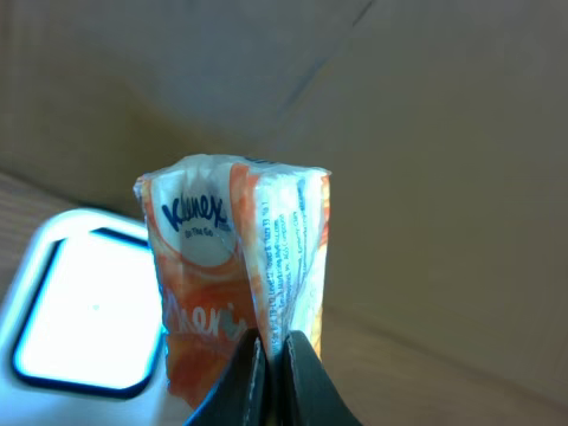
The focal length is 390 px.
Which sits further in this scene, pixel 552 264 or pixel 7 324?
pixel 552 264

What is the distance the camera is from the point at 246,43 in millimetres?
194

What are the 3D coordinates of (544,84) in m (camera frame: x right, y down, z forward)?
(0.133, -0.066, 0.198)

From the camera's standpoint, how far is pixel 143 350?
0.21m

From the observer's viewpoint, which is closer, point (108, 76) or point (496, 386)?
point (108, 76)

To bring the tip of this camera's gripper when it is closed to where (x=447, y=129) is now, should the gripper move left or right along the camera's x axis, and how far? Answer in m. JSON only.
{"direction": "right", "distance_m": 0.098}

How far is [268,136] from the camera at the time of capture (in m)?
0.24

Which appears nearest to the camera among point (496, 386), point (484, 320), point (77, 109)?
point (77, 109)

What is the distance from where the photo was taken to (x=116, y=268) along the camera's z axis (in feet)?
0.68

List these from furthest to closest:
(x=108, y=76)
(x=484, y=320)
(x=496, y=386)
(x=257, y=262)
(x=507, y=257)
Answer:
(x=496, y=386) → (x=484, y=320) → (x=507, y=257) → (x=108, y=76) → (x=257, y=262)

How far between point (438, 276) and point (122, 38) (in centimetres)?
30.7

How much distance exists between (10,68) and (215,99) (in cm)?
12.2

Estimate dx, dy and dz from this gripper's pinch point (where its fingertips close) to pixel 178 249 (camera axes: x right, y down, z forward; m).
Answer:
(-0.026, -0.025, 0.008)

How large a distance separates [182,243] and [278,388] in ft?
0.14

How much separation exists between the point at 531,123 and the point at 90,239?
0.25 metres

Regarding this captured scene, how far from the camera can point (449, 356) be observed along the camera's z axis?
0.45 meters

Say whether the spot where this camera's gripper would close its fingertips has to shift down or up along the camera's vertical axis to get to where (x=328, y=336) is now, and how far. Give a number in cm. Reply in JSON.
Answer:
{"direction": "down", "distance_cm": 8.4}

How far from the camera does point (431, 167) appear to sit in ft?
0.81

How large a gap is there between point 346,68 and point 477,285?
25.3 cm

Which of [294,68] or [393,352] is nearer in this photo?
[294,68]

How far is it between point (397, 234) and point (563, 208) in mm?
112

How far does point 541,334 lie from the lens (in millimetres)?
417

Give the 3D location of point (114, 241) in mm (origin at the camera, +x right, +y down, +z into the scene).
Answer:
(-94, 16, 210)

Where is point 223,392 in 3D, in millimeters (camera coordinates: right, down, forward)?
(-10, 30, 63)

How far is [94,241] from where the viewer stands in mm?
204

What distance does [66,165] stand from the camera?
0.910ft

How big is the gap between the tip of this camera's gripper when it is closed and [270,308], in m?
0.02
